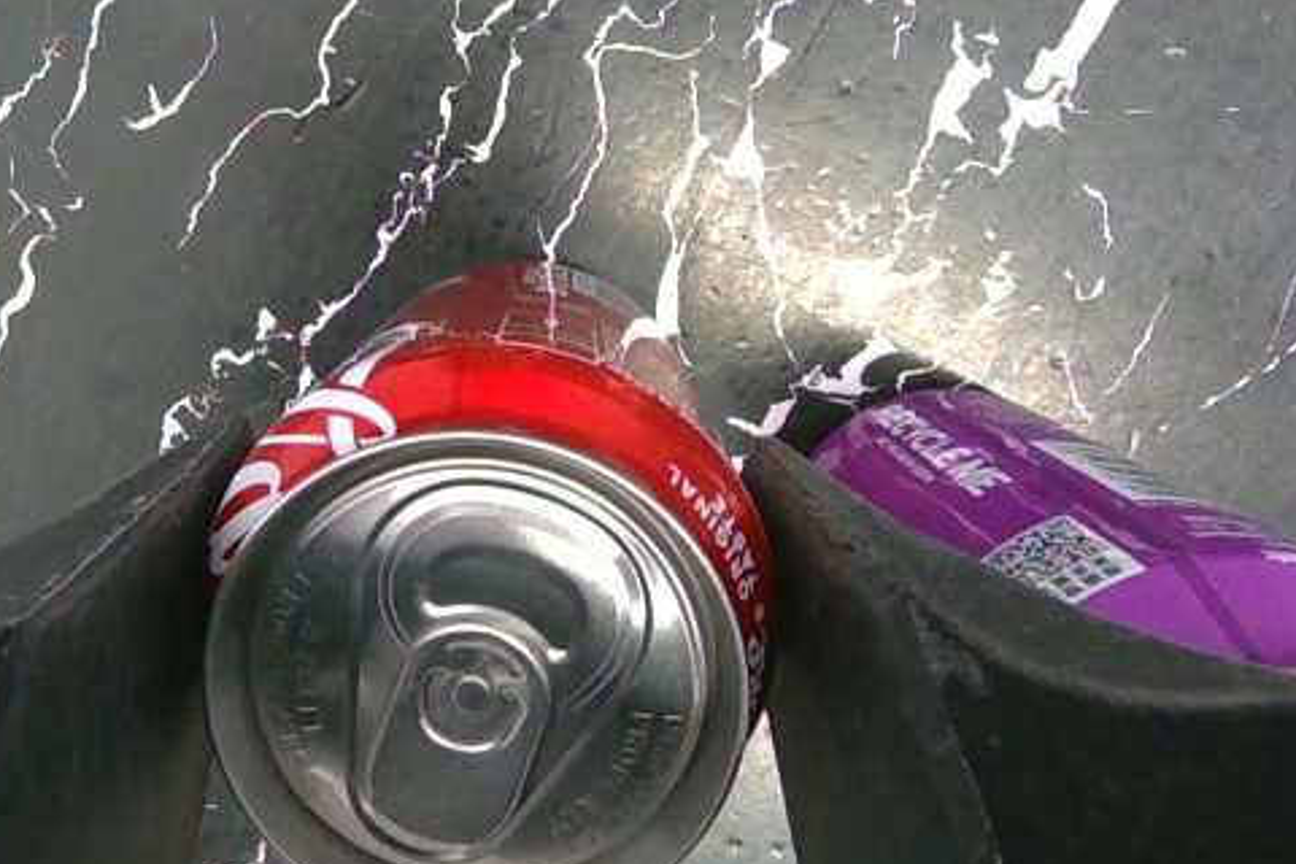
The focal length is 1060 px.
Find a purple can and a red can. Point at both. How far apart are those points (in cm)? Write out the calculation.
Purple can: at (1175, 565), depth ≈ 11.7 cm
Red can: at (487, 603), depth ≈ 10.0 cm
Offset in the image plane ≈ 7.6 cm
Depth offset = 11.7 − 10.0 = 1.7 cm
Total distance = √(offset in the image plane² + depth offset²) = √(7.6² + 1.7²) = 7.8 cm
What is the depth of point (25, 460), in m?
0.222
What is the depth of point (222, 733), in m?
0.107
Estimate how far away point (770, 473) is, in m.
0.134
